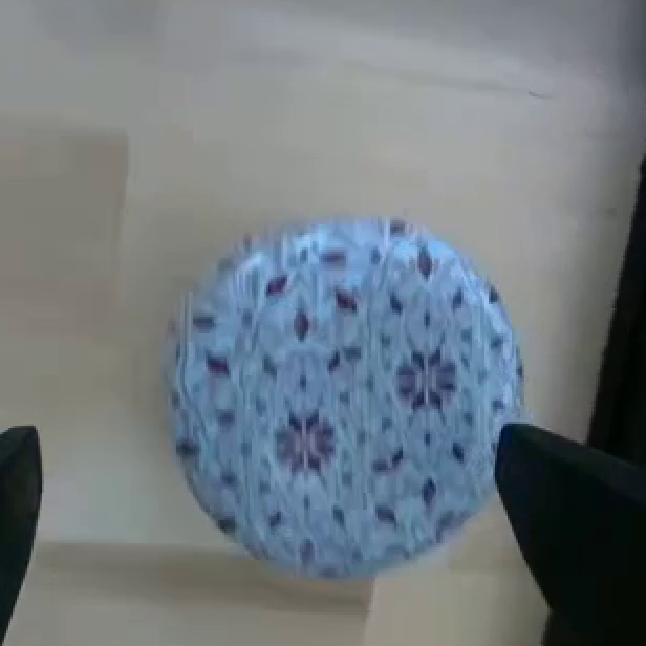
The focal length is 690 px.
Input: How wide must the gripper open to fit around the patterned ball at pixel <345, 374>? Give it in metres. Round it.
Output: Roughly 0.06 metres
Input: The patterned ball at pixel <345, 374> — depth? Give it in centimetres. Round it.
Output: Roughly 12 centimetres
